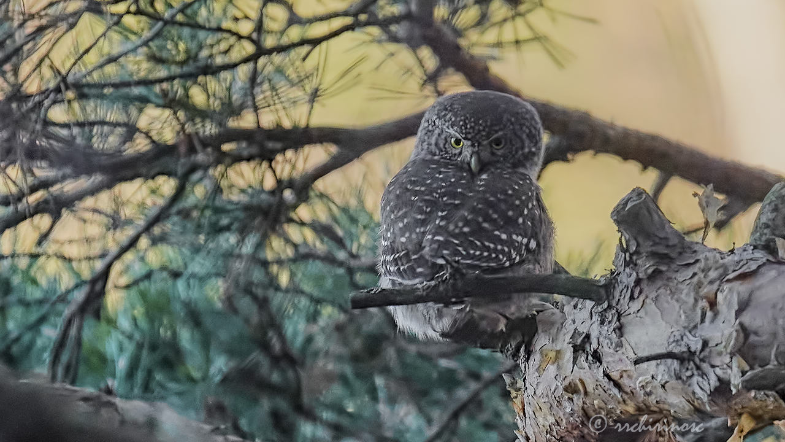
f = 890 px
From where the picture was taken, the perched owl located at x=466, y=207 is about 49cm away.
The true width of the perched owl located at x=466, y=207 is 10cm.
